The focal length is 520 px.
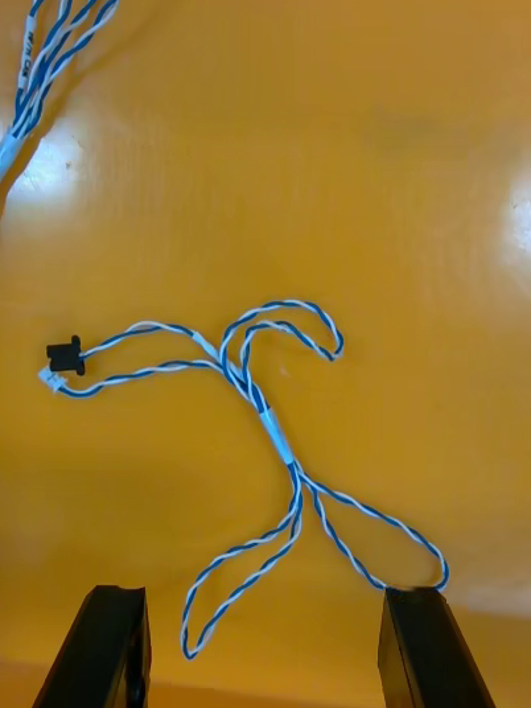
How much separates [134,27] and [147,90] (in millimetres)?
18

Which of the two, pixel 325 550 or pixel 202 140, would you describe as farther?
pixel 325 550

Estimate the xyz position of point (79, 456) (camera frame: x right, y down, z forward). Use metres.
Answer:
(-0.063, 0.035, 0.177)

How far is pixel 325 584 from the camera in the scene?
184 millimetres

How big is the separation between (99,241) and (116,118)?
0.123 ft

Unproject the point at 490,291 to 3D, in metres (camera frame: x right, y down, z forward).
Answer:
(0.072, -0.020, 0.165)

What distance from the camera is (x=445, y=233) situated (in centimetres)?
16.2

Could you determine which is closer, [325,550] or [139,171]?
[139,171]

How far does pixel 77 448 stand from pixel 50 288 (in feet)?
0.177

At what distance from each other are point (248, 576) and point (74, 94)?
0.551 ft

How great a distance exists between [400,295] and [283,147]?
5.9 cm

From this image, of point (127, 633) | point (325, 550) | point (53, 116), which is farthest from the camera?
point (325, 550)

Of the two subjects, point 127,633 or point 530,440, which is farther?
point 530,440

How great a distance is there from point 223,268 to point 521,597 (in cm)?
15.5

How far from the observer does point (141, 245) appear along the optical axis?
164 millimetres

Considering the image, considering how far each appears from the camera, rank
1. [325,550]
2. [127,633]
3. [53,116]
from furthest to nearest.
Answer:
[325,550] > [53,116] > [127,633]

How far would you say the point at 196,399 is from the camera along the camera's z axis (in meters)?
0.173

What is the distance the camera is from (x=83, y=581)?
18.5 centimetres

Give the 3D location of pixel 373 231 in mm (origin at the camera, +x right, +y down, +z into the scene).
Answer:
(34, -38, 163)

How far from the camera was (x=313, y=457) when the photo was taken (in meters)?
0.176

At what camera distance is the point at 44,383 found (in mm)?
173

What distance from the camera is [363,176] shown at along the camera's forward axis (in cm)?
16.0

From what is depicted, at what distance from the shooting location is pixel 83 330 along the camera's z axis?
0.169 meters
